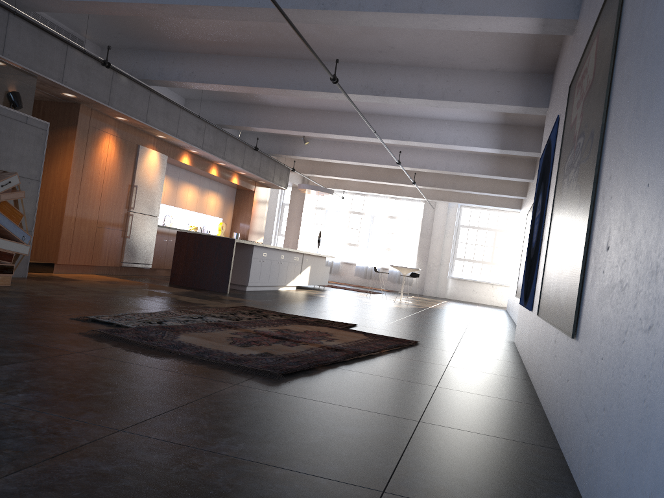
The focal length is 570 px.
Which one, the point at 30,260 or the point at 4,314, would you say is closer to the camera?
the point at 4,314

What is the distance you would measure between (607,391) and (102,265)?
964 cm

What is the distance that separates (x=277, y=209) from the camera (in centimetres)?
2437

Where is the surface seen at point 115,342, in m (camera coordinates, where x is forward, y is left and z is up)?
(4.17, 1.75, -0.59)

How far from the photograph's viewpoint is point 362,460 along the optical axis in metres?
2.41

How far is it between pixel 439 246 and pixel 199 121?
1305cm

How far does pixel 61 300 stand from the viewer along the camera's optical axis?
6033 mm

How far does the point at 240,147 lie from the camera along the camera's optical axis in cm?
1358

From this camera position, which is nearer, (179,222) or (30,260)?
(30,260)

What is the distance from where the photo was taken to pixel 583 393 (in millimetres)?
2608

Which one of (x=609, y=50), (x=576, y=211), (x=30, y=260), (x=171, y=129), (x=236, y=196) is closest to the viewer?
(x=609, y=50)

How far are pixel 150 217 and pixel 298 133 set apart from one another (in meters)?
3.61

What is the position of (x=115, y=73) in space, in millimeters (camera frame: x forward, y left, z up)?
(9035, 3790, 2957)

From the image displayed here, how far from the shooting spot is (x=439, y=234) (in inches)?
896

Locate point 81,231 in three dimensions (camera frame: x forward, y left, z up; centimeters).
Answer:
(947, 454, 49)

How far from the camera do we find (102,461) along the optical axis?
2.01m

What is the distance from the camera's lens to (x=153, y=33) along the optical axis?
9.04 m

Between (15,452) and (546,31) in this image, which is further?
(546,31)

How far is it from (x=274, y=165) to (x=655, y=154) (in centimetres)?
1437

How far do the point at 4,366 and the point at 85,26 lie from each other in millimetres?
7838

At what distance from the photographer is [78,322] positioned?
4.81m

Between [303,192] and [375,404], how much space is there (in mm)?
13371

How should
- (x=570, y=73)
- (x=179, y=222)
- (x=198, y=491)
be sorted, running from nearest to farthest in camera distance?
(x=198, y=491)
(x=570, y=73)
(x=179, y=222)
